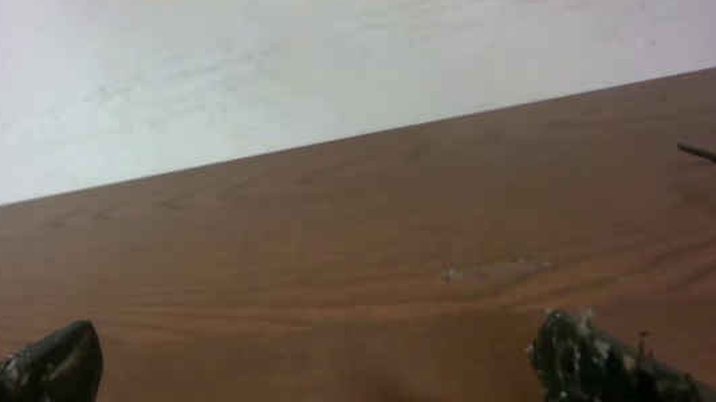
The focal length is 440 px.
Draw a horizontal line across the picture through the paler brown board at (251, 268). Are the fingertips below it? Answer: Yes.
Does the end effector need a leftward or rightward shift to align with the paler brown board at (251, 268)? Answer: Left.
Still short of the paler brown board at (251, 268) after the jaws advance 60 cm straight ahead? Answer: No.
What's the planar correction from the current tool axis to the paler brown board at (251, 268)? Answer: Left: 5.7 cm; down: 16.0 cm.
